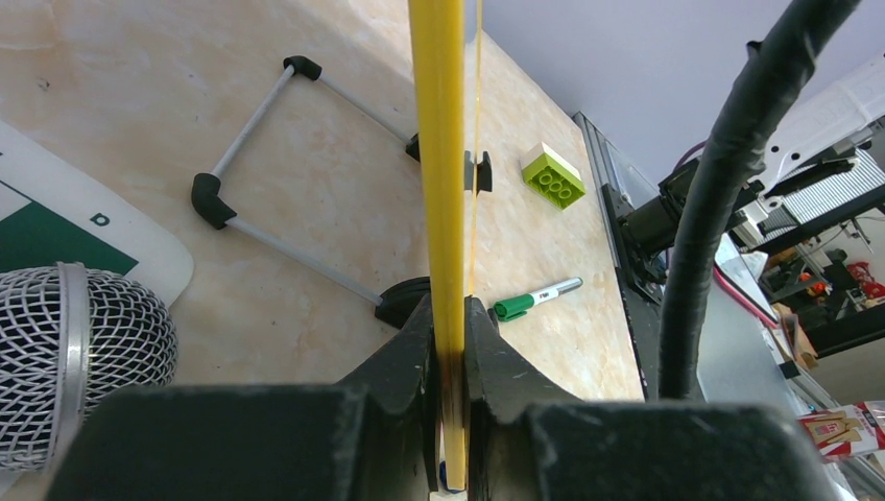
what's the side-to-side gap from the fingers to the green marker
No need to be exact. Say it as you would aloud.
Answer: four centimetres right
What's the remaining forward stroke to the green marker? No need to be exact. Say it as you would aloud.
Answer: nine centimetres
